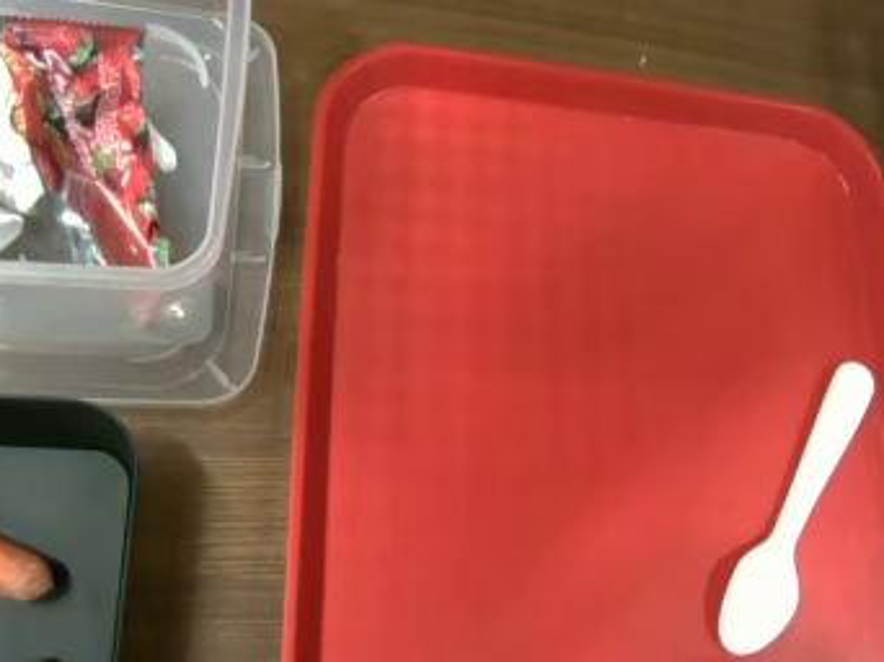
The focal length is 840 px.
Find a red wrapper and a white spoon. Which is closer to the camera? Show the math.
Red wrapper: at (73, 63), depth ~ 33.1 cm
White spoon: at (763, 588), depth ~ 37.6 cm
Depths: 33.1 < 37.6
Closer: red wrapper
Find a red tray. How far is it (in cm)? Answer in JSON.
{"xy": [603, 244], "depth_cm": 40.9}
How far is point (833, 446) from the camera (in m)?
0.403
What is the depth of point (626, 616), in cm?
36.3
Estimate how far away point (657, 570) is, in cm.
37.1
